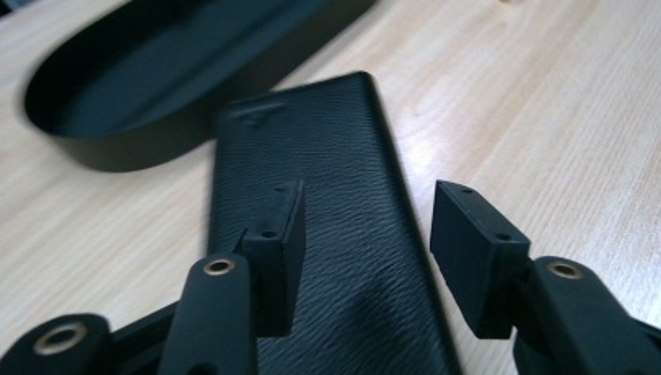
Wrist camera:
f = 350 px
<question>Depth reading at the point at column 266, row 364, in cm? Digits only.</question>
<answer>12.2</answer>
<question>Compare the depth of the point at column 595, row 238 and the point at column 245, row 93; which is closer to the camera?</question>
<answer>point at column 595, row 238</answer>
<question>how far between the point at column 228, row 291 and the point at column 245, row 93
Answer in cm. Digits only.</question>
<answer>18.0</answer>
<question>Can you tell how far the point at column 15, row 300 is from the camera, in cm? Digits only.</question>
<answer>17.5</answer>
